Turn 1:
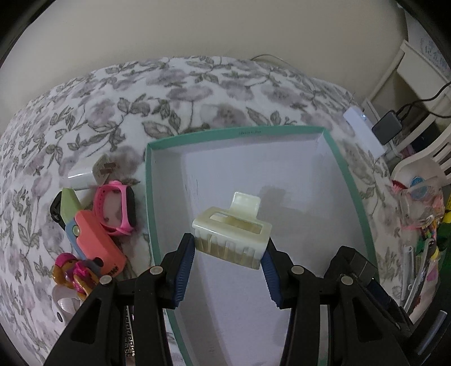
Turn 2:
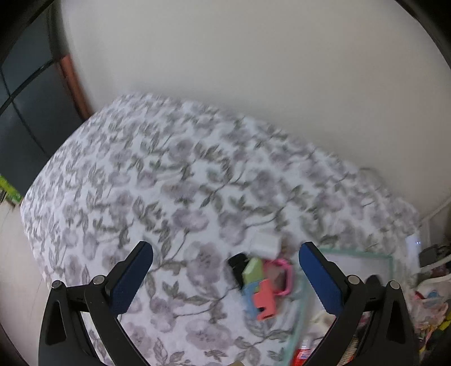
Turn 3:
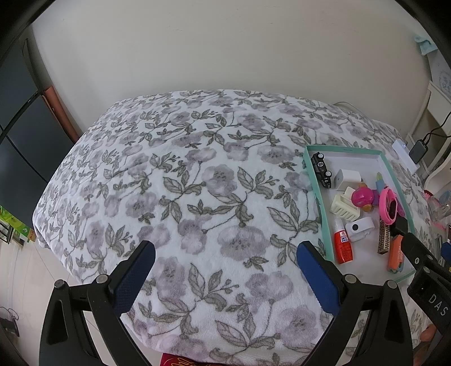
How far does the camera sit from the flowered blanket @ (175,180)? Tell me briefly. 34 cm or so.
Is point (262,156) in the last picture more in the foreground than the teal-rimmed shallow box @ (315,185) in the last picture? No
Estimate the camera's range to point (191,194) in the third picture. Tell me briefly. I'd say 32 cm.
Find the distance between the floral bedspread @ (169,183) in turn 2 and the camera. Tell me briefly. Looks like 35 cm.
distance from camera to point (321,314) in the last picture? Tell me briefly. I'd estimate 18 cm.
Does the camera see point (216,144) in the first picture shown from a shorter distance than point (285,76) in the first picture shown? Yes
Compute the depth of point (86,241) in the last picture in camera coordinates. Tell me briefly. It's about 28 cm away.
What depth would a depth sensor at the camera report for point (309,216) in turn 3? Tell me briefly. Close to 27 cm.
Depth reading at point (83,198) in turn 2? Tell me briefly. 33 cm, roughly.
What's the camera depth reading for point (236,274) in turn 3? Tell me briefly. Roughly 23 cm from the viewpoint.
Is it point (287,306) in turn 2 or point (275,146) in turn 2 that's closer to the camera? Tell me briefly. It looks like point (287,306) in turn 2 is nearer.
